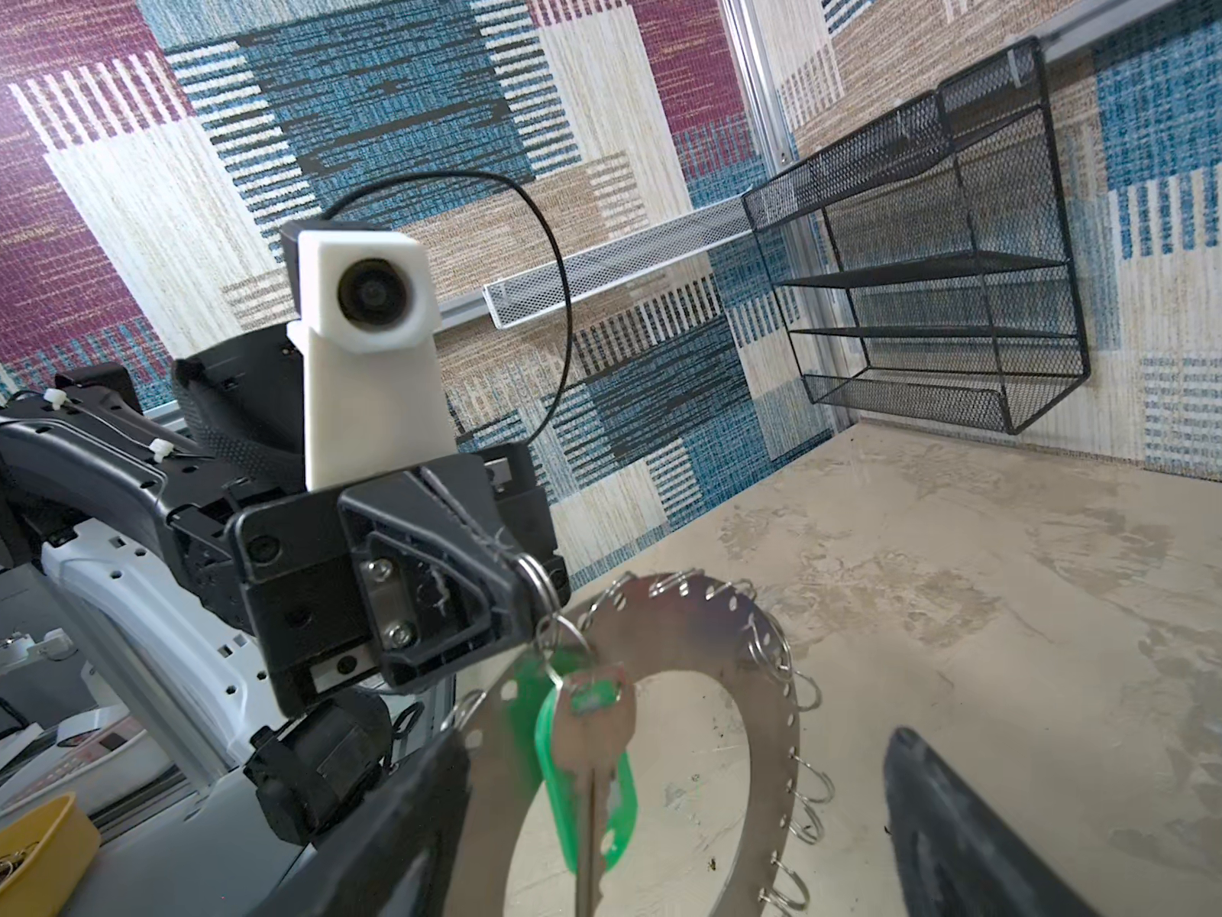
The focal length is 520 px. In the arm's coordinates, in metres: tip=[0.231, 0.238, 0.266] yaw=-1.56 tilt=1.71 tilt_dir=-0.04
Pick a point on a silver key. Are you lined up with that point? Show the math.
Silver key: at (589, 725)
Where the gripper would land, going straight down: below the picture
Error right in the picture ~ -0.026 m
Error up in the picture ~ 0.025 m
Picture right, in the arm's axes = (cos(yaw), sin(yaw)) = (cos(-1.56), sin(-1.56)) = (0.011, -1.000)
Picture up, in the arm's axes = (-sin(yaw), cos(yaw)) = (1.000, 0.011)
Move = error right * picture right + error up * picture up = -0.026 * (0.011, -1.000) + 0.025 * (1.000, 0.011) = (0.025, 0.026) m
Goal = tip + move = (0.231, 0.238) + (0.025, 0.026) = (0.256, 0.264) m
Length of the move = sqrt(0.025**2 + 0.026**2) = 0.036 m
Lined up (within 0.02 m)? 0.036 >= 0.02, so no
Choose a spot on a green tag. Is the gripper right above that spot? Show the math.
Green tag: at (618, 801)
Where the gripper would land, going straight down: below the picture
Error right in the picture ~ -0.027 m
Error up in the picture ~ 0.023 m
Picture right, in the arm's axes = (cos(yaw), sin(yaw)) = (cos(-1.56), sin(-1.56)) = (0.011, -1.000)
Picture up, in the arm's axes = (-sin(yaw), cos(yaw)) = (1.000, 0.011)
Move = error right * picture right + error up * picture up = -0.027 * (0.011, -1.000) + 0.023 * (1.000, 0.011) = (0.023, 0.027) m
Goal = tip + move = (0.231, 0.238) + (0.023, 0.027) = (0.254, 0.265) m
Length of the move = sqrt(0.023**2 + 0.027**2) = 0.035 m
Lined up (within 0.02 m)? 0.035 >= 0.02, so no
